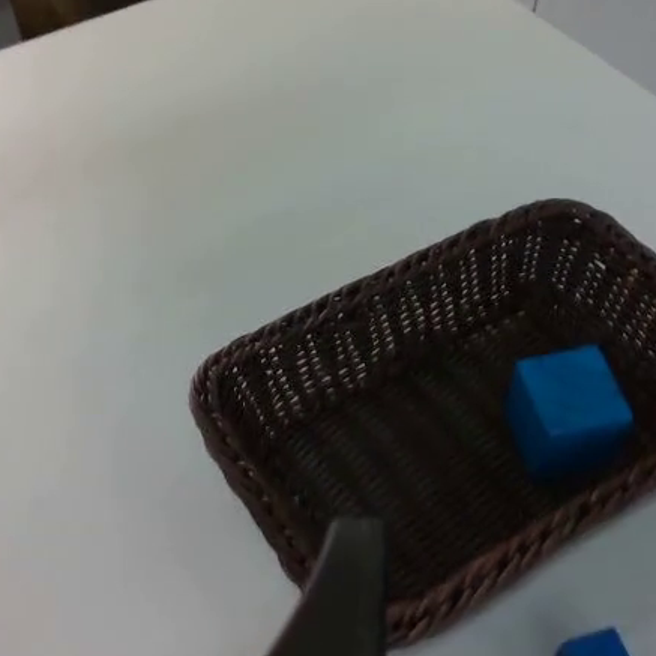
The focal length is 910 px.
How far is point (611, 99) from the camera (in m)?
0.77
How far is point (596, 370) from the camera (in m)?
0.50
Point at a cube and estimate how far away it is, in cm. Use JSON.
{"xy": [568, 407], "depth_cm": 48.9}
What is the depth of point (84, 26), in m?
0.82
